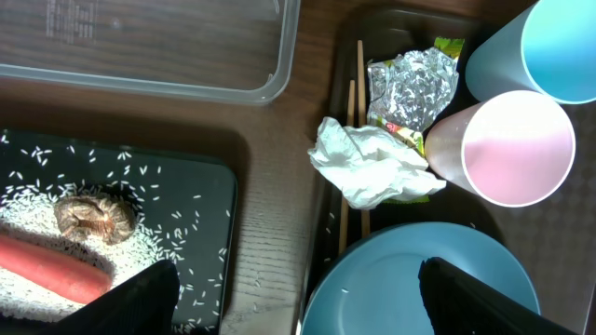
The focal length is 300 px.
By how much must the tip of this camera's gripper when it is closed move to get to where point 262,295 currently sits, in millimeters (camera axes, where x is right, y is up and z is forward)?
(-35, -88, 192)

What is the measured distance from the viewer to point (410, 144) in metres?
0.27

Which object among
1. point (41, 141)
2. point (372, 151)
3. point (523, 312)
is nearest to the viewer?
point (523, 312)

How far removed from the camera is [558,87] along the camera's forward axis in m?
0.22

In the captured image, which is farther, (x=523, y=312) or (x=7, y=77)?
(x=7, y=77)

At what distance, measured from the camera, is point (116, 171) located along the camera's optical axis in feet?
0.89

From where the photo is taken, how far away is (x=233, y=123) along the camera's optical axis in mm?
275

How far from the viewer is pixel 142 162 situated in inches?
10.70

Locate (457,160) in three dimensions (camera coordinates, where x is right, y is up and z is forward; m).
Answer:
(0.108, 0.005, 0.207)

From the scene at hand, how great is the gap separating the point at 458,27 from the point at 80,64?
33.9 cm

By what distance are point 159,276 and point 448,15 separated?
30.3 centimetres

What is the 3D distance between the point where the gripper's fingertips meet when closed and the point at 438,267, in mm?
42

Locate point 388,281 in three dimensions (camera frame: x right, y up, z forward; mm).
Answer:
(84, -108, 286)

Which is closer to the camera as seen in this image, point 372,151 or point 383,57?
point 372,151

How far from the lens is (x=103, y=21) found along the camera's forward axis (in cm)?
26.4

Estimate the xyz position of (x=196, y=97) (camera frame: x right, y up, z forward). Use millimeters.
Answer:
(-93, 64, 272)

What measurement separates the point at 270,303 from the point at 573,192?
0.31m

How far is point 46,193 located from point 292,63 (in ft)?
0.83

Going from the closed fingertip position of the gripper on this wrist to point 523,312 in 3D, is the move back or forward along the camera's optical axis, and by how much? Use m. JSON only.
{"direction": "back", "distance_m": 0.034}

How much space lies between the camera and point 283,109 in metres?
0.28

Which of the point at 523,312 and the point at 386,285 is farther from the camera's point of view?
the point at 386,285

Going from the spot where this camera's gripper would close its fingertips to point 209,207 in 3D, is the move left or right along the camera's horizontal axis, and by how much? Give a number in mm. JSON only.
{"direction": "left", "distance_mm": 82}

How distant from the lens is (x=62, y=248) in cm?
27.2

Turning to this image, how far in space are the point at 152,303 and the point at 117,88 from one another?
0.823 feet

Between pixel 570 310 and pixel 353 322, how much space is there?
215mm

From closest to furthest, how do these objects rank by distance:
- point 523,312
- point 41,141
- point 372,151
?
point 523,312 → point 372,151 → point 41,141

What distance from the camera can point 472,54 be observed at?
0.878 ft
